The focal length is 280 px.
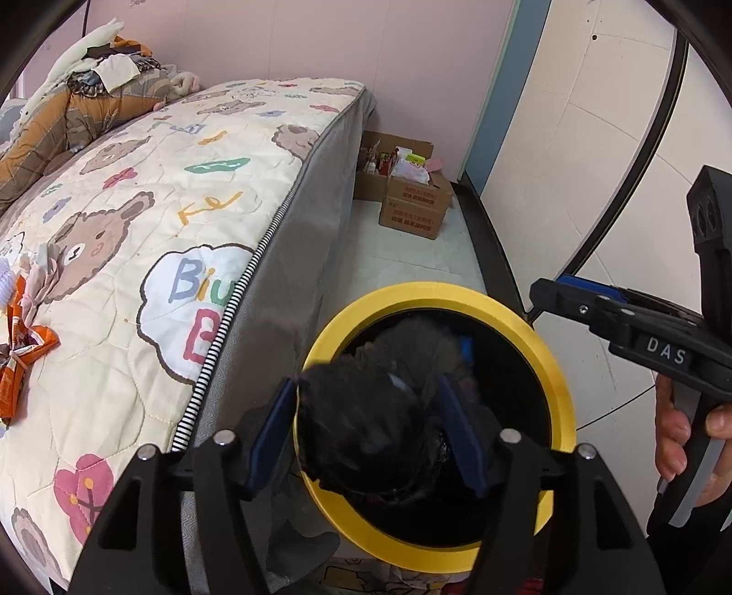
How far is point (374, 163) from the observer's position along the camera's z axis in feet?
4.29

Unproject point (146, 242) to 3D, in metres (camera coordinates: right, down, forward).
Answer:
(-0.235, -0.073, 0.226)

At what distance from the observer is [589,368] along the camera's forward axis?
1.654 feet

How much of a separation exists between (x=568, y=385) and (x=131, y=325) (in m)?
0.83

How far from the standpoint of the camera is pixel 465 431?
0.08 m

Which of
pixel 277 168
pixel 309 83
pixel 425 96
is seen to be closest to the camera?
pixel 277 168

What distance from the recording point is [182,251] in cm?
22.7

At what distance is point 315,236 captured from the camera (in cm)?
45.4

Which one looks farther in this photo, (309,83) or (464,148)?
(464,148)

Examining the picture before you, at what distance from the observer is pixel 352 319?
24.9cm

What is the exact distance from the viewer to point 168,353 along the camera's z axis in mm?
174

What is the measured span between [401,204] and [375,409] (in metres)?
1.17

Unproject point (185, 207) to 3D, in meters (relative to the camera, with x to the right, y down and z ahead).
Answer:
(-0.214, -0.123, 0.267)

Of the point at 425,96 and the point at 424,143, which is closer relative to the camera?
the point at 425,96

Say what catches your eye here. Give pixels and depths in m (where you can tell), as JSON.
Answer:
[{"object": "crumpled black bag", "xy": [366, 430], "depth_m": 0.103}, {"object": "orange wrapper", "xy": [23, 357]}, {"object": "bed", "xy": [137, 229], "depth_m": 0.235}]

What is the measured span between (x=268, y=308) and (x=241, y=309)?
49 mm

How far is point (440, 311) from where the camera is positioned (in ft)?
0.96

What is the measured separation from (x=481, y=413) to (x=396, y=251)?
3.674 feet
